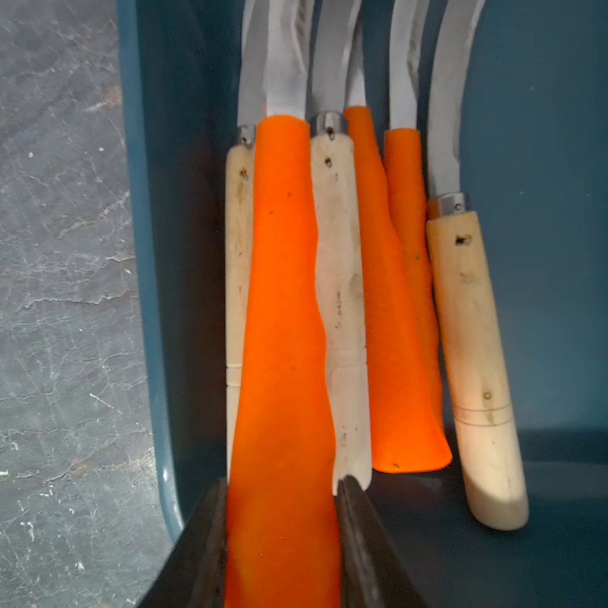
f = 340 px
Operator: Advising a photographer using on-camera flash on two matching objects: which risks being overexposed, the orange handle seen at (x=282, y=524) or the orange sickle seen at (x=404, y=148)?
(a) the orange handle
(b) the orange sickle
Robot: a
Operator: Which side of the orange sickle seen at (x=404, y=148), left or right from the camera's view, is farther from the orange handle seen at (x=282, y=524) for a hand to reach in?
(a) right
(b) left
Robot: a
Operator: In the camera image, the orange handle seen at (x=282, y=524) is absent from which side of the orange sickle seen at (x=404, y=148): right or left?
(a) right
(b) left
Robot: a
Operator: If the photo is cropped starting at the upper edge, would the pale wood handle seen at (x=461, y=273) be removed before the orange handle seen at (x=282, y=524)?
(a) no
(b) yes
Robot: b
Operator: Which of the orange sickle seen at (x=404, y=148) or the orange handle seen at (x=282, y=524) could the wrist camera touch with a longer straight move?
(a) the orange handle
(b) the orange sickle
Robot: b
